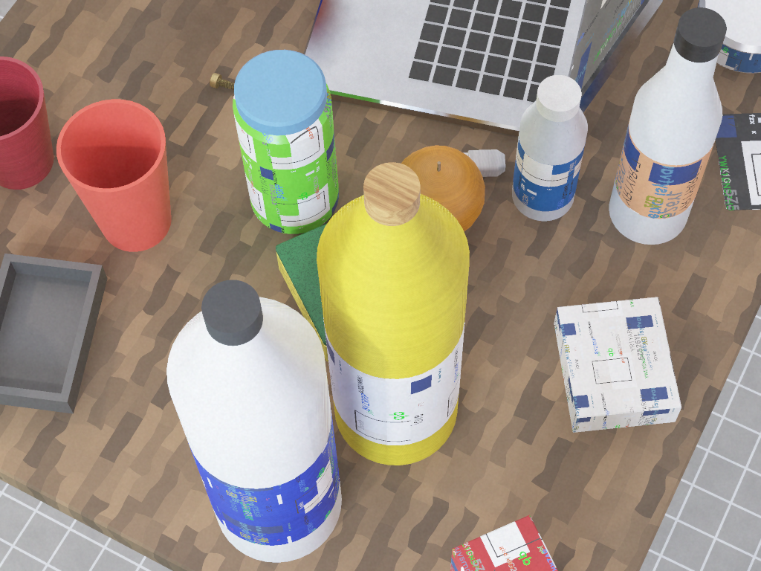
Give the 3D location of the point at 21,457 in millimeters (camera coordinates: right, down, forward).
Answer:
(-253, 122, 1050)

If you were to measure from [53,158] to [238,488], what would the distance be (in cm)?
39.5

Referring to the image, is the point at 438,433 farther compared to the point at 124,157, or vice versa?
the point at 124,157

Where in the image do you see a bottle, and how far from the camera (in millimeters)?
[550,150], 1041 millimeters

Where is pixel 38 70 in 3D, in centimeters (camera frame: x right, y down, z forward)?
(-27.6, -17.3, 119.8)

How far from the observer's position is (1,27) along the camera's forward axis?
121.7cm

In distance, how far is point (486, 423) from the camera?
105.6 centimetres

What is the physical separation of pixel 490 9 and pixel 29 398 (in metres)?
0.478

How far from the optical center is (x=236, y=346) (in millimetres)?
763

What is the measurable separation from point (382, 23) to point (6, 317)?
0.377 m

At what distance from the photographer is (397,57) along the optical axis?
46.57 inches

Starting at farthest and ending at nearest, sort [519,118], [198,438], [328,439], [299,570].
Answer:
[519,118] > [299,570] > [328,439] > [198,438]

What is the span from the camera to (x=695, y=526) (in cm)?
183.2

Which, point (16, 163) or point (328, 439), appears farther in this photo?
point (16, 163)

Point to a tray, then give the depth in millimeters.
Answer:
(46, 329), 1091 millimeters

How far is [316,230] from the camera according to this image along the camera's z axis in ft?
3.568

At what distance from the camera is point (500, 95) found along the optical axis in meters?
1.165

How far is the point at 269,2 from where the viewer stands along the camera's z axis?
1224 mm

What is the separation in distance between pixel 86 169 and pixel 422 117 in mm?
265
